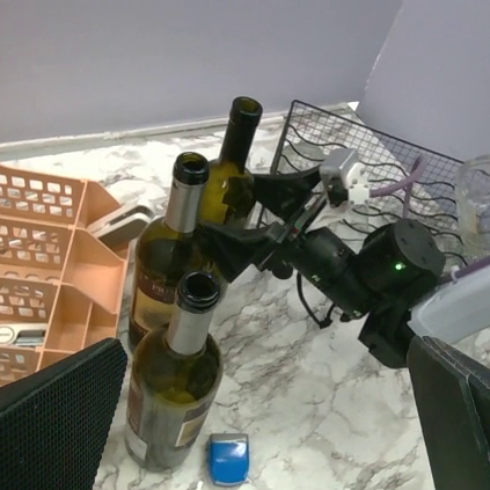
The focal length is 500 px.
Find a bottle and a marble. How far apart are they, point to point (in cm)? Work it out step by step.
Bottle: at (175, 377), depth ~ 38.5 cm
Marble: at (321, 406), depth ~ 63.5 cm
Difference in the image plane ~ 15.2 cm
Depth difference = 63.5 - 38.5 = 25.0 cm
Total distance = sqrt(difference in the image plane**2 + depth difference**2) = sqrt(15.2**2 + 25.0**2) = 29.3 cm
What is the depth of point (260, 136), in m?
0.932
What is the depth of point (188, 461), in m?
0.545
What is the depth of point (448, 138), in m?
0.966
